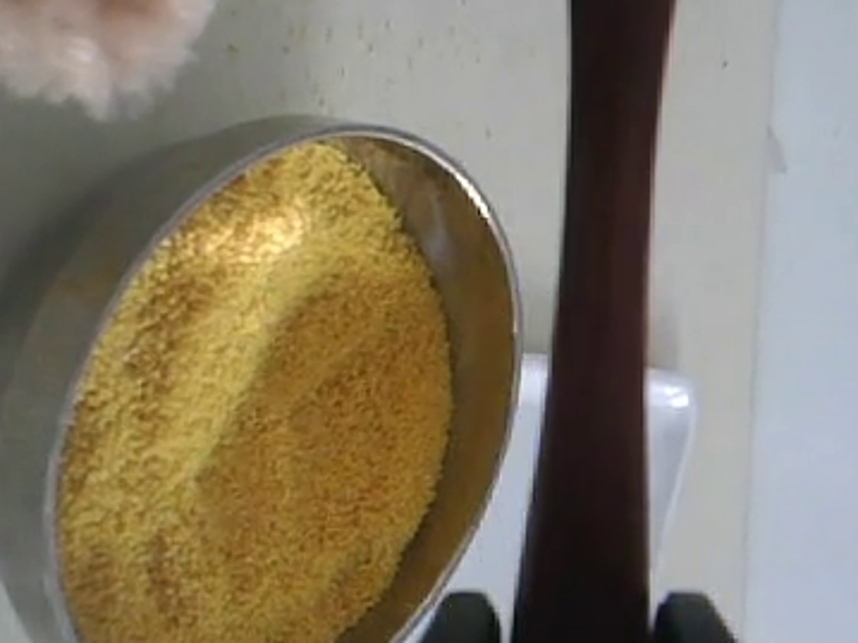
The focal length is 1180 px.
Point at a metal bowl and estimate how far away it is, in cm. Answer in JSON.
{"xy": [56, 307], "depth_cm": 21.6}
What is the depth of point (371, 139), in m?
0.263
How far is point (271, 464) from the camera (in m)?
0.289
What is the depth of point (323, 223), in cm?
28.0
